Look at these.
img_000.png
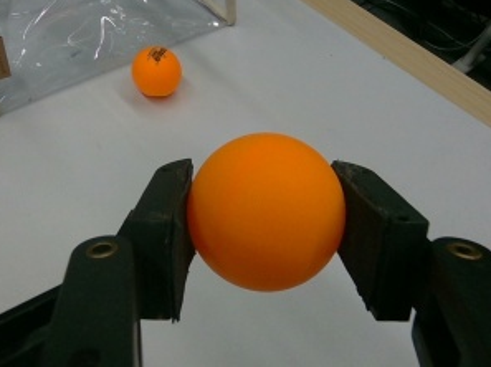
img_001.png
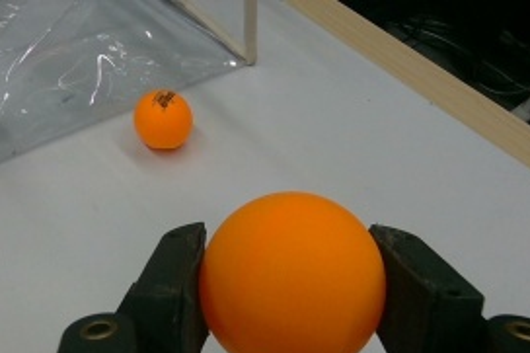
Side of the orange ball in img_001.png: left.
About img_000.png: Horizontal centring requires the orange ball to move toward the right.
